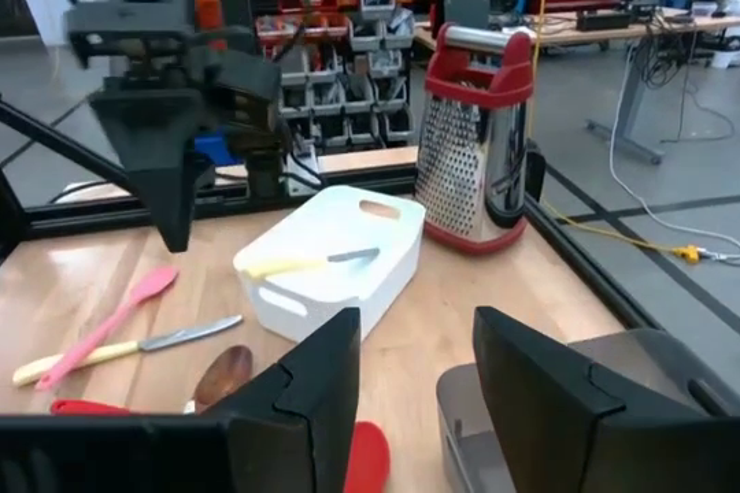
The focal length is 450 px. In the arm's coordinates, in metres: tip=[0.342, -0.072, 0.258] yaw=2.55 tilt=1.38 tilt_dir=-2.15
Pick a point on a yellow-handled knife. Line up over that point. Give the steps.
Yellow-handled knife: pixel (309, 263)
Where the gripper would land: below the picture
Offset right in the picture ≈ -0.089 m
Offset up in the picture ≈ 0.311 m
Picture right, in the arm's axes = (cos(yaw), sin(yaw)) = (cos(2.55), sin(2.55)) = (-0.830, 0.558)
Picture up, in the arm's axes = (-sin(yaw), cos(yaw)) = (-0.558, -0.830)
Move = offset right * picture right + offset up * picture up = -0.089 * (-0.830, 0.558) + 0.311 * (-0.558, -0.830) = (-0.100, -0.308) m
Target = tip + move = (0.342, -0.072) + (-0.100, -0.308) = (0.242, -0.380) m
Distance to move = sqrt((-0.100)^2 + (-0.308)^2) = 0.324 m
Lined up before the move (within 0.02 m)? 0.324 >= 0.02, so no
